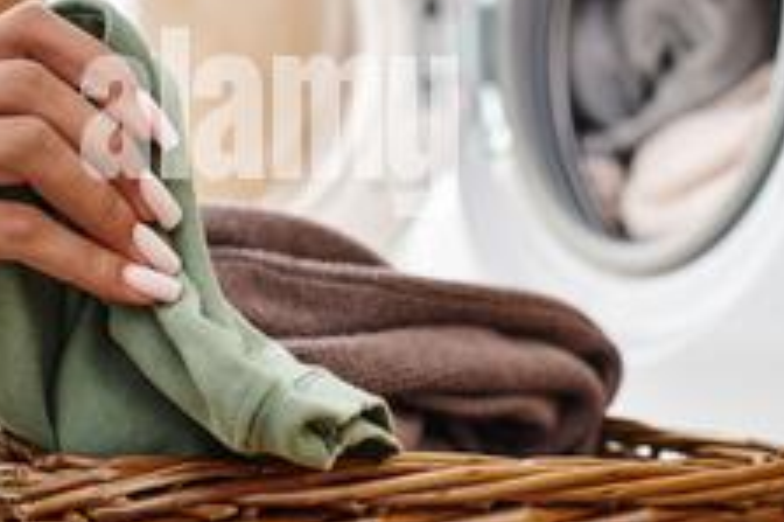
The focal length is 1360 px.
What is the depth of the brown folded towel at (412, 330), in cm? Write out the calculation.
Edge pixels: (208, 243), (622, 377)
Physical size ~ 19.3 cm
Size in pixels = sqrt((622 - 208)**2 + (377 - 243)**2) = 435 px
Depth = focal length * physical size / size in pixels = 1360 * 19.3 / 435 = 60.3 cm
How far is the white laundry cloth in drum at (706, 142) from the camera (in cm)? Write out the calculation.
Edge pixels: (771, 64), (628, 235)
Physical size ~ 15.7 cm
Size in pixels = sqrt((771 - 628)**2 + (235 - 64)**2) = 223 px
Depth = focal length * physical size / size in pixels = 1360 * 15.7 / 223 = 95.7 cm
